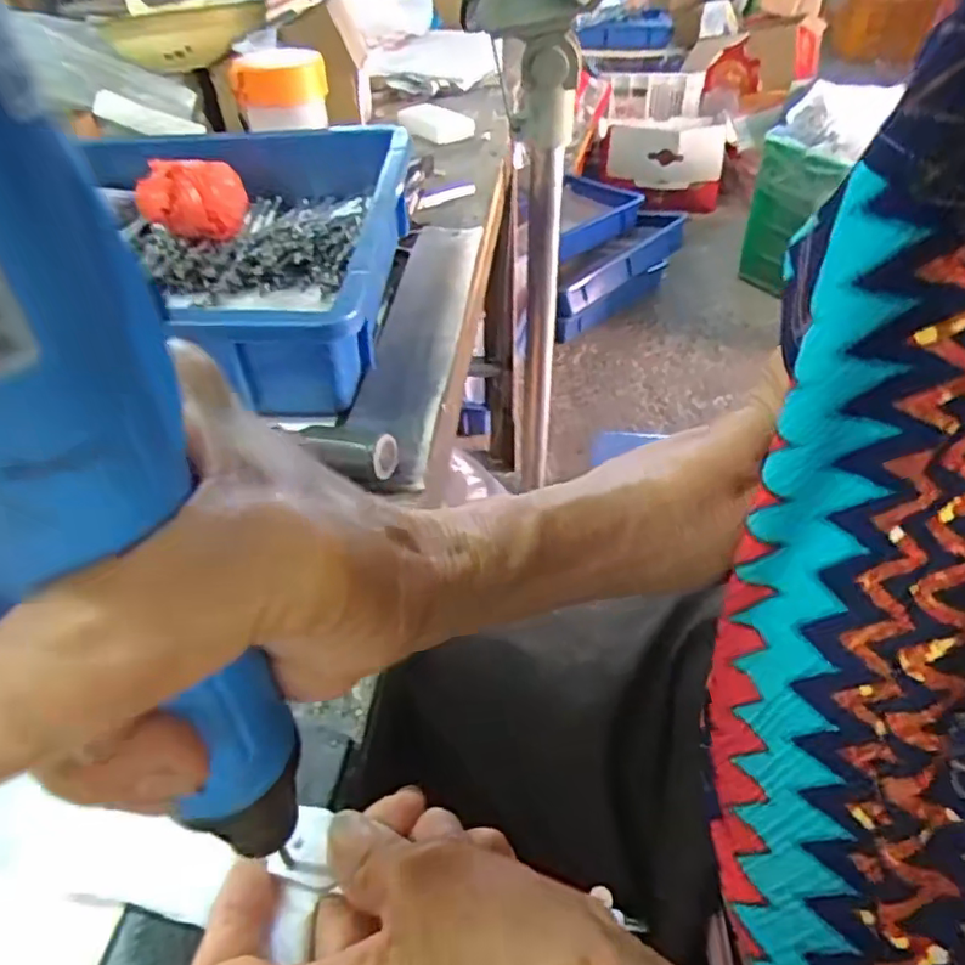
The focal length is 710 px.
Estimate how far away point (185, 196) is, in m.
0.51
